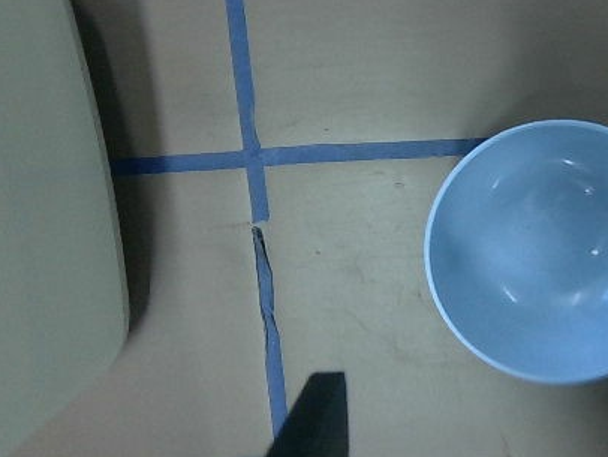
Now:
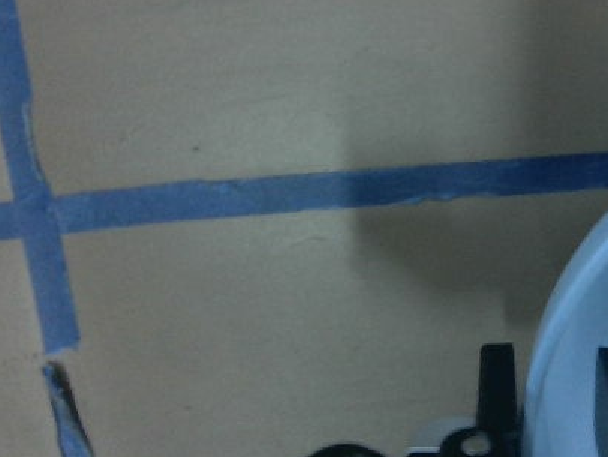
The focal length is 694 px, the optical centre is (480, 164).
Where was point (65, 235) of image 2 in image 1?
[265, 167]
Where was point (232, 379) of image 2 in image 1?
[338, 239]
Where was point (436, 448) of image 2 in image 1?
on the gripper
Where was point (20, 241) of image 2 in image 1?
[245, 169]
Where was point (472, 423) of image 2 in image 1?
on the gripper
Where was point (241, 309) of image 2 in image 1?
[344, 205]
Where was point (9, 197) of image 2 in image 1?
[241, 148]
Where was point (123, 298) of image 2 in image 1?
[290, 198]
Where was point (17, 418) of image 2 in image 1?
[237, 255]
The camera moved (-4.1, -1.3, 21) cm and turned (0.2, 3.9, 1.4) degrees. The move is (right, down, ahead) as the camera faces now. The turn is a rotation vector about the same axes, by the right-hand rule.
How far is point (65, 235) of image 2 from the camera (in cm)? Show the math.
Match in image 1: (265, 167)
Lens distortion: small
Corrected for the turn = (265, 167) rotated by (-0.2, -3.9, -1.4) degrees = (212, 175)
Parallax in x = 212 - 65 = 147 px
Pixels from centre = 212 - 480 = -268 px
Depth = (focal length * move right - pixels from centre * move ahead) / parallax = (694 * (-4.1) - (-268) * 21) / 147 = (-2845.4 - (-5628)) / 147 = 2782.6 / 147 = 18.9 cm
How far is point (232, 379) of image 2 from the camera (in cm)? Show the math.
Match in image 1: (338, 239)
Lens distortion: small
Corrected for the turn = (338, 239) rotated by (-0.2, -3.9, -1.4) degrees = (290, 247)
Parallax in y = 247 - 379 = -132 px
Pixels from centre = 247 - 164 = 83 px
Depth = (focal length * move down - pixels from centre * move ahead) / parallax = (694 * (-1.3) - 83 * 21) / (-132) = (-902.2 - 1743) / (-132) = -2645.2 / (-132) = 20.0 cm
